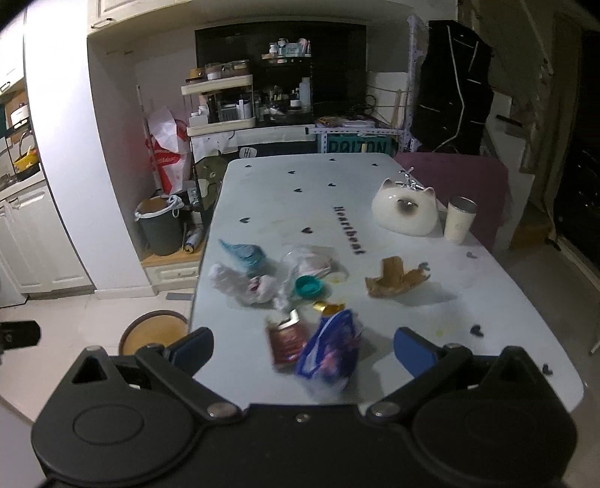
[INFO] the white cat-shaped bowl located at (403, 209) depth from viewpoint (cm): 63
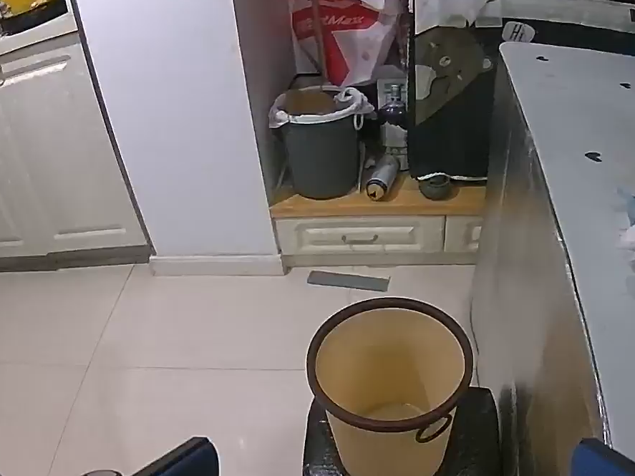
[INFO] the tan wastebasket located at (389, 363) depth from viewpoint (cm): 95
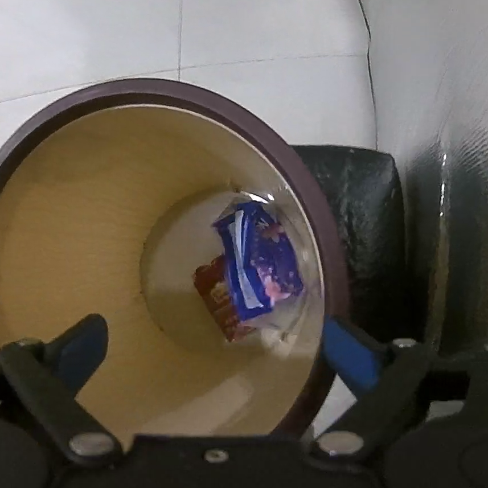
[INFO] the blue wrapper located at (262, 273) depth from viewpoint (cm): 39
